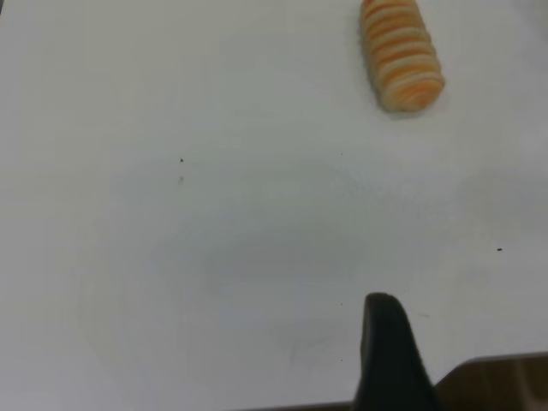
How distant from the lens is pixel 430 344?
42.7 cm

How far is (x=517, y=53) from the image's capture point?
0.557 m

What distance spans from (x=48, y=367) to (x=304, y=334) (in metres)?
0.209

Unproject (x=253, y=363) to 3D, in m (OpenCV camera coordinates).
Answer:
(-0.021, 0.123, 0.425)

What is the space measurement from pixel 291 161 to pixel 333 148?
0.043 meters

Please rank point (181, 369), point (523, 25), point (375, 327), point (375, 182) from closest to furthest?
point (375, 327)
point (181, 369)
point (375, 182)
point (523, 25)

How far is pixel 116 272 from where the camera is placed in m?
0.462

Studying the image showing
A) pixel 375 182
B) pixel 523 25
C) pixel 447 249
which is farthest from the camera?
pixel 523 25

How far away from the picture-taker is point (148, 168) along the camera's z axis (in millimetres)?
508

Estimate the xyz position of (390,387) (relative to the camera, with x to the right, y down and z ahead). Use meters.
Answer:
(0.018, 0.029, 0.087)

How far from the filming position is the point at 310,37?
0.575 metres

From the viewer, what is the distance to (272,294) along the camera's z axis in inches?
17.70

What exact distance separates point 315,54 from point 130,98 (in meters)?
0.200

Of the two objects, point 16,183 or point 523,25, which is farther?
point 523,25

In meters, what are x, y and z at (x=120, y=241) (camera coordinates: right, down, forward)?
(-0.144, 0.026, 0.475)

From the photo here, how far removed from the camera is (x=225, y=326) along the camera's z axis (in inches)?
17.26

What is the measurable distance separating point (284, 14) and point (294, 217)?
253 millimetres

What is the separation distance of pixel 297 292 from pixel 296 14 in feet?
1.060

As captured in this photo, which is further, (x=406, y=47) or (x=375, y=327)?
(x=406, y=47)

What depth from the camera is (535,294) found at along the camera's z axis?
0.443 metres

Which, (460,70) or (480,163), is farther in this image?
(460,70)

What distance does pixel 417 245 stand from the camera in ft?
1.528

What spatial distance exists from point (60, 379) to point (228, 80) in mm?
325
